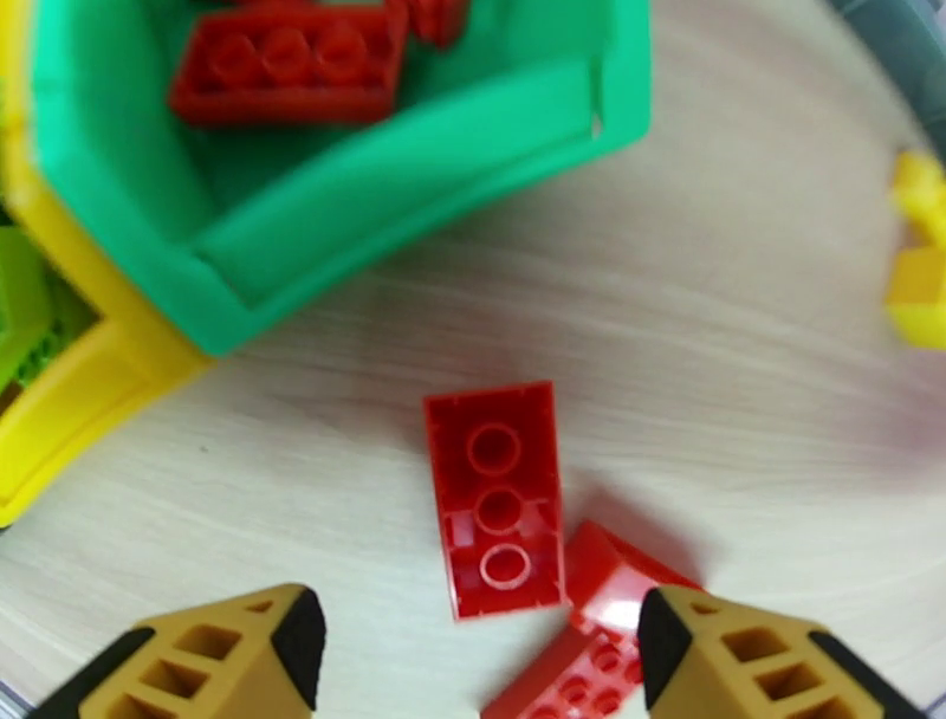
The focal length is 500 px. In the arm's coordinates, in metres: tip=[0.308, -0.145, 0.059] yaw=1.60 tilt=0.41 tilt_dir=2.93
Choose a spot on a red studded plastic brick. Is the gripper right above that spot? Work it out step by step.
Red studded plastic brick: at (494, 458)
Where the gripper would land: (471, 542)
Offset right in the picture ≈ 0.006 m
Offset up in the picture ≈ 0.023 m
Picture right, in the arm's axes = (cos(yaw), sin(yaw)) = (cos(1.60), sin(1.60)) = (-0.029, 1.000)
Picture up, in the arm's axes = (-sin(yaw), cos(yaw)) = (-1.000, -0.029)
Move = offset right × picture right + offset up × picture up = 0.006 × (-0.029, 1.000) + 0.023 × (-1.000, -0.029) = (-0.023, 0.005) m
New position = tip + move = (0.308, -0.145) + (-0.023, 0.005) = (0.285, -0.140) m
Distance to move = √((-0.023)² + 0.005²) = 0.024 m
Lined up (within 0.02 m)? 0.024 ≥ 0.02, so no
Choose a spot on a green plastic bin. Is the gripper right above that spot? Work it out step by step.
Green plastic bin: at (231, 226)
Where the gripper would land: (471, 542)
Offset right in the picture ≈ -0.051 m
Offset up in the picture ≈ 0.076 m
Picture right, in the arm's axes = (cos(yaw), sin(yaw)) = (cos(1.60), sin(1.60)) = (-0.029, 1.000)
Picture up, in the arm's axes = (-sin(yaw), cos(yaw)) = (-1.000, -0.029)
Move = offset right × picture right + offset up × picture up = -0.051 × (-0.029, 1.000) + 0.076 × (-1.000, -0.029) = (-0.075, -0.053) m
New position = tip + move = (0.308, -0.145) + (-0.075, -0.053) = (0.233, -0.198) m
Distance to move = √((-0.075)² + (-0.053)²) = 0.092 m
Lined up (within 0.02 m)? 0.092 ≥ 0.02, so no
